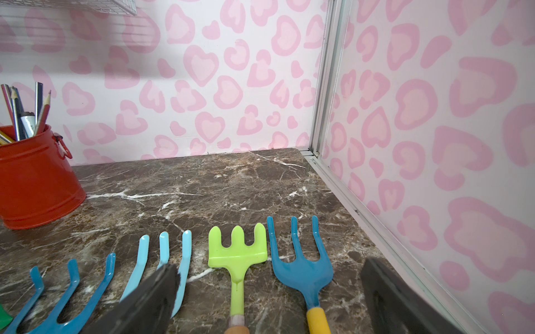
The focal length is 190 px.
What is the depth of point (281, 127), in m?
0.525
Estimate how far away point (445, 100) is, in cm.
25.1
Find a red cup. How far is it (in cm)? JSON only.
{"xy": [53, 193], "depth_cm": 27.5}
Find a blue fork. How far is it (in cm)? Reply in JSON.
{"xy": [305, 275], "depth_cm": 21.1}
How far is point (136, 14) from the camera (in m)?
0.333
